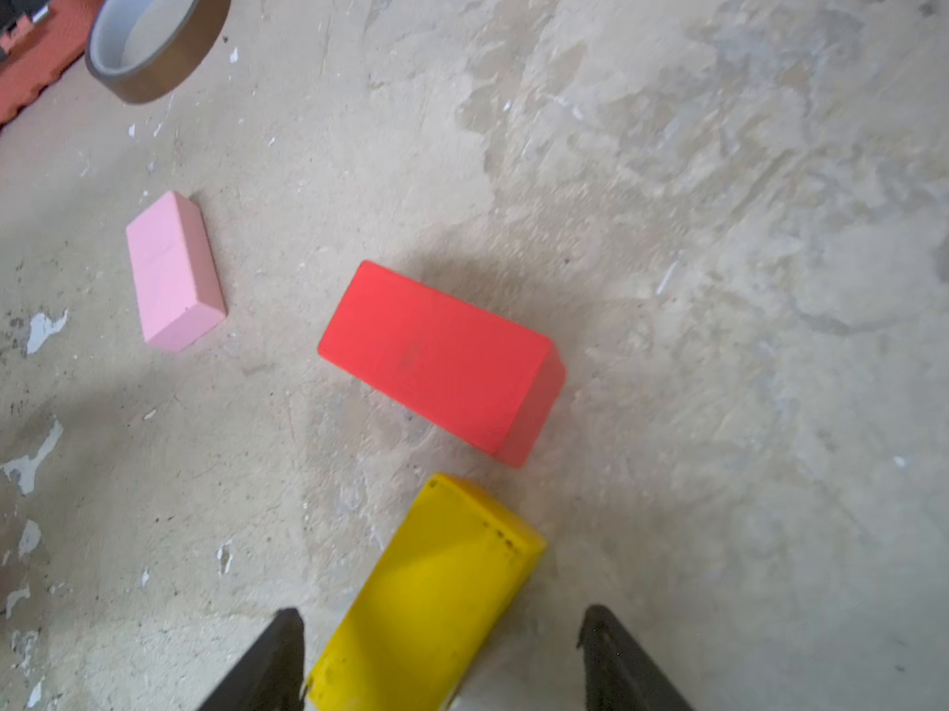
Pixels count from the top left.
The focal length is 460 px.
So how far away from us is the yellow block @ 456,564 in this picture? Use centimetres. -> 10.1 centimetres
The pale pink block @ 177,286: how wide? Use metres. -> 0.033 metres
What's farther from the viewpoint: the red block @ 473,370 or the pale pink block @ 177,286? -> the pale pink block
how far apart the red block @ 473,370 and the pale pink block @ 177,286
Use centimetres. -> 13.6 centimetres
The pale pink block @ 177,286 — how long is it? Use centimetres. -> 6.3 centimetres
